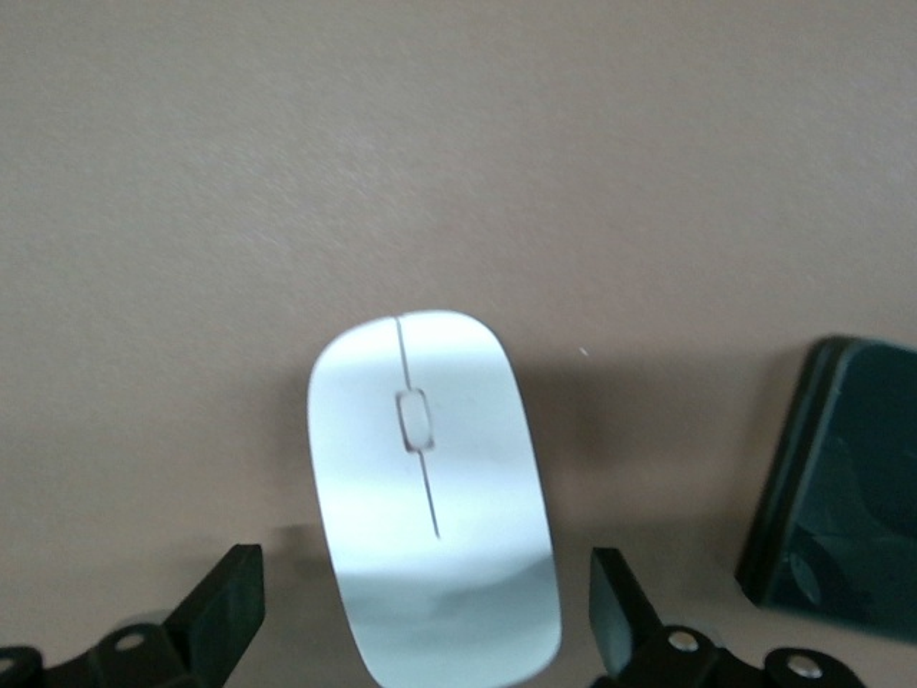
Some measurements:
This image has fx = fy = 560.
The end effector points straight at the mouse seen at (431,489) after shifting 2mm to the right and 26mm up.
